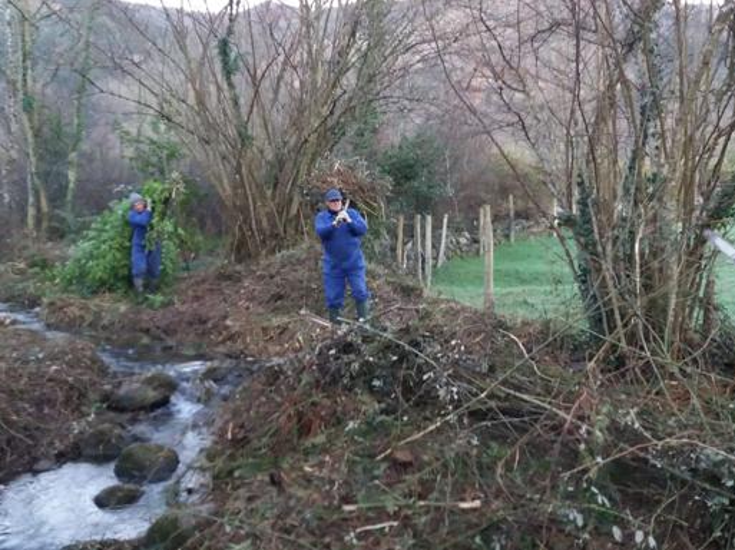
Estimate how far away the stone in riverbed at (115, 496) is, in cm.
594.1
